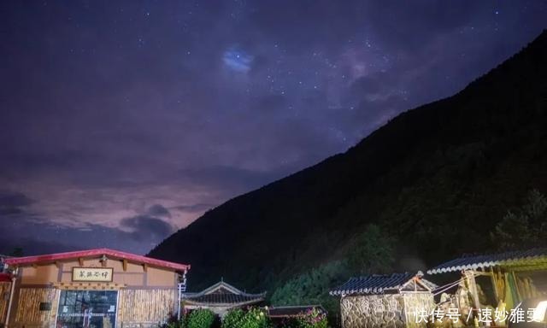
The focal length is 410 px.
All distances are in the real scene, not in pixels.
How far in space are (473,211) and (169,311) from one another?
3159 cm

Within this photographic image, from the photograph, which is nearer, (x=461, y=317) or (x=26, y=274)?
(x=461, y=317)

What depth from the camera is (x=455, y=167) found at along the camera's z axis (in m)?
54.0

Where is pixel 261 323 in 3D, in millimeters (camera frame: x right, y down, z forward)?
(-561, 7215, 18750)

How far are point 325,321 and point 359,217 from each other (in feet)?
179

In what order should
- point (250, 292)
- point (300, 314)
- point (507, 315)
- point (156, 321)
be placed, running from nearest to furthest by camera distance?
1. point (507, 315)
2. point (300, 314)
3. point (156, 321)
4. point (250, 292)

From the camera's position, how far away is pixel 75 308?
22.6 metres

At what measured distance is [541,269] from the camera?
1600cm

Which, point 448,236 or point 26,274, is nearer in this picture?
point 26,274

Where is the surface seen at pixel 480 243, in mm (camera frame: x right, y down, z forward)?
(17122, 6531, 34219)

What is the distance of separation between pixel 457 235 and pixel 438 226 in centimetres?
407

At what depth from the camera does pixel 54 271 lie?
21.8 m

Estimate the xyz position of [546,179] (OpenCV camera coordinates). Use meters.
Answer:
(24.82, 1.44, 37.66)

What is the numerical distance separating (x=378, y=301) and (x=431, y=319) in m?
1.97

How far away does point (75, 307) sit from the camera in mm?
22641

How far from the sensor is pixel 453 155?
59.3m

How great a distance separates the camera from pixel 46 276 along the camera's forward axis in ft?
70.6

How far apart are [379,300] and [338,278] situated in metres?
29.0

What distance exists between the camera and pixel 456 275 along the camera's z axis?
1162 inches

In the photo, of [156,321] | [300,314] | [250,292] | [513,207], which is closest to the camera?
[300,314]

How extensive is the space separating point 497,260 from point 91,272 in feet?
63.4

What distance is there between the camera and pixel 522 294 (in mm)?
16109

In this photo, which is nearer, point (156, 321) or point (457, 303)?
point (457, 303)
